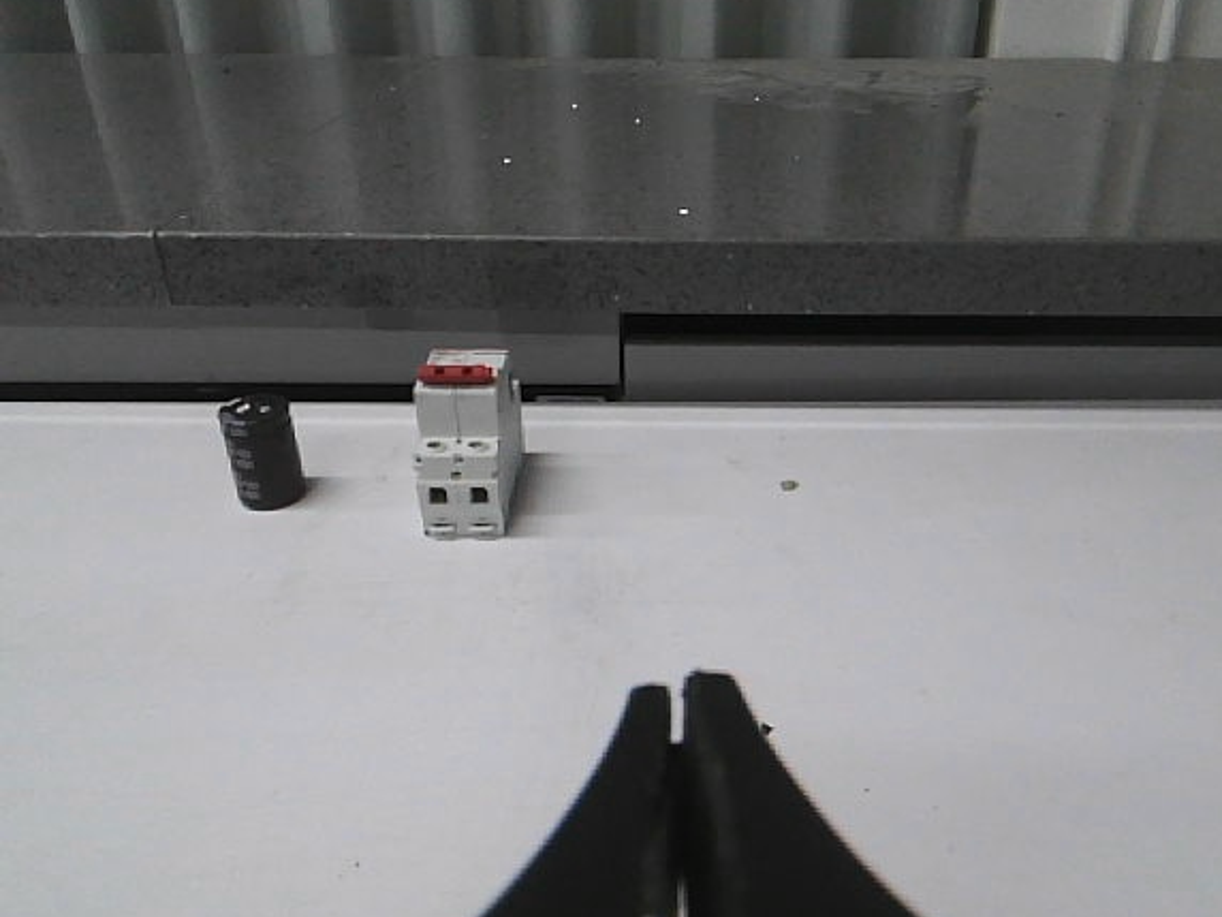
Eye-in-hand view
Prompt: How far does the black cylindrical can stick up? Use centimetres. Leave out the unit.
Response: 4.9

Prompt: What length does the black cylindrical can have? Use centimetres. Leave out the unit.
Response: 5.2

